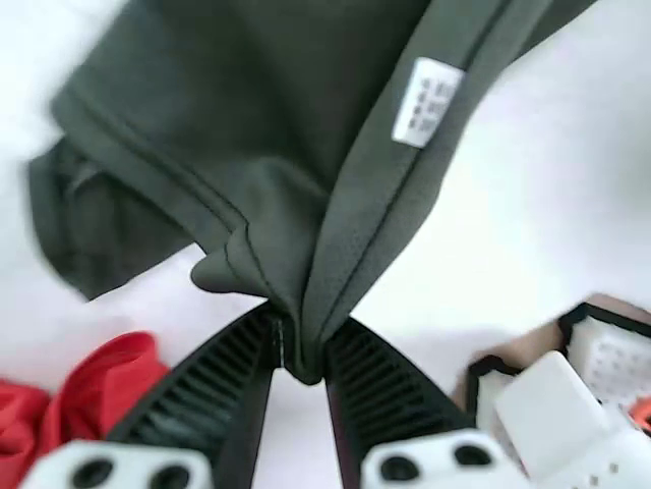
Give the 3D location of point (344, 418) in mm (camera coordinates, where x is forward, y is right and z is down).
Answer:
(90, 4, 34)

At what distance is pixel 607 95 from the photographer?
189 millimetres

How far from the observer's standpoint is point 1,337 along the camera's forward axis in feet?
0.717

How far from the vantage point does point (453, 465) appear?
0.237 feet

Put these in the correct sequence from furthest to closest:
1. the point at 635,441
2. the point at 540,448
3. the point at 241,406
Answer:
the point at 540,448 > the point at 635,441 > the point at 241,406

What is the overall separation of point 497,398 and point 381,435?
17.4 centimetres

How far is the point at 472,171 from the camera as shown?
0.656 ft

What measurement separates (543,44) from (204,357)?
168 mm

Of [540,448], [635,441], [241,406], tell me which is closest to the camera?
[241,406]

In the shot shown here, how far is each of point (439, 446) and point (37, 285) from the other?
200 millimetres

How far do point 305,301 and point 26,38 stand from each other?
14.1cm

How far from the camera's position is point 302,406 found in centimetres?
25.8

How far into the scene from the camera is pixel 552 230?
0.217 meters

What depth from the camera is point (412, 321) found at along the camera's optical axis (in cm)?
23.6

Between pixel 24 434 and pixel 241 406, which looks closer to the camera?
pixel 241 406

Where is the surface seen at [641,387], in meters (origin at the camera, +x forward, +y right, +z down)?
(0.249, 0.171, 0.078)

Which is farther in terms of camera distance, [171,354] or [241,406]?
[171,354]

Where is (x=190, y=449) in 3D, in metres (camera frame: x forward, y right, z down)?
(0.080, -0.023, 0.035)

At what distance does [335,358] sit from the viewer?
0.356 feet

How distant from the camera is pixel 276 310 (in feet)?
0.415

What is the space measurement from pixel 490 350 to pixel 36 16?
25.3cm

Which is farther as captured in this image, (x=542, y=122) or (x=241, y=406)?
(x=542, y=122)

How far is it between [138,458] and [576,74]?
0.199 metres
